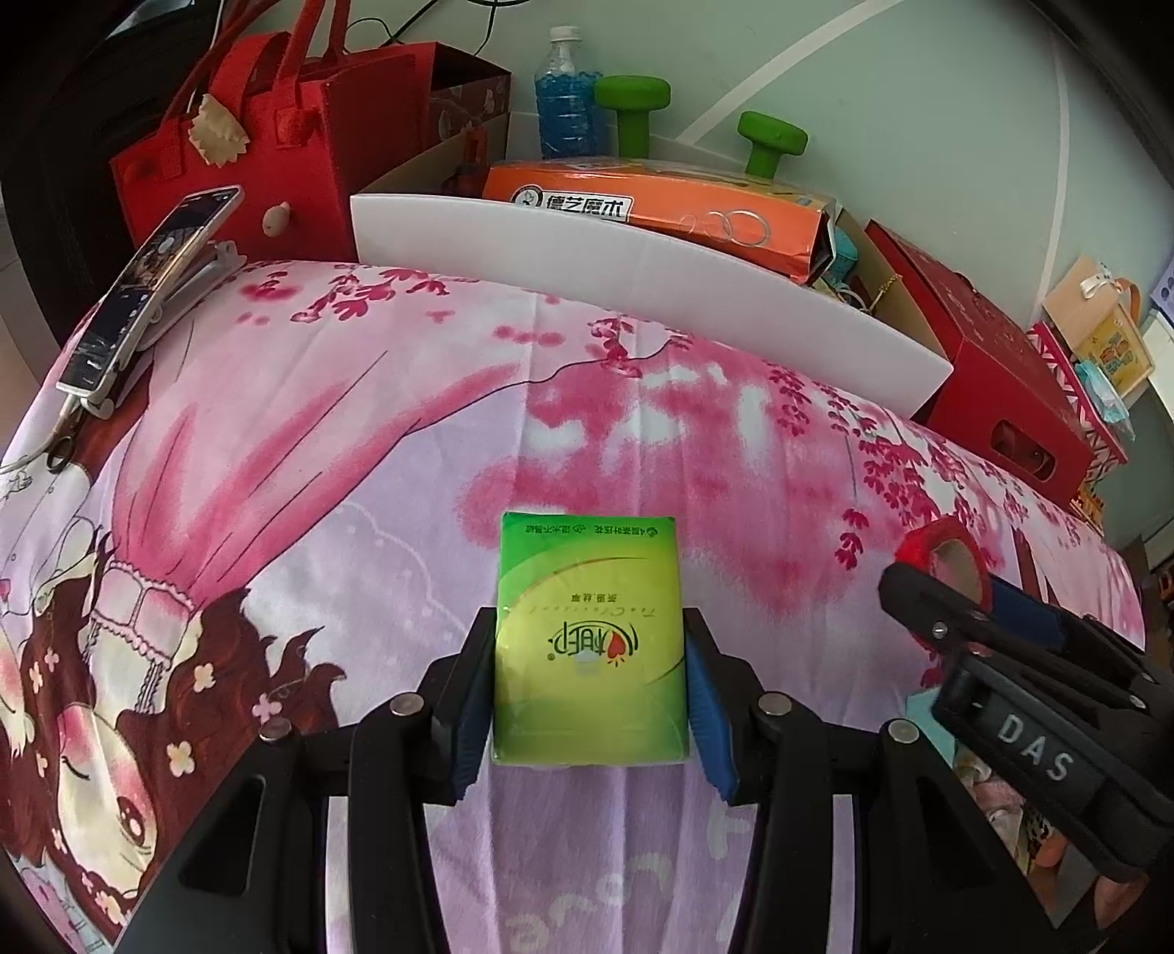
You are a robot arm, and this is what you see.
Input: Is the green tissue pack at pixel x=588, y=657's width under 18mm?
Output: No
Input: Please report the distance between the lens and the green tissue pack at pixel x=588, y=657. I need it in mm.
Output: 98mm
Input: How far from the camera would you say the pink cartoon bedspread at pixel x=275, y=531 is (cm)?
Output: 13.2cm
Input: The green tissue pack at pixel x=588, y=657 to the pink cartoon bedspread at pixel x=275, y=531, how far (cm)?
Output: 11.8cm
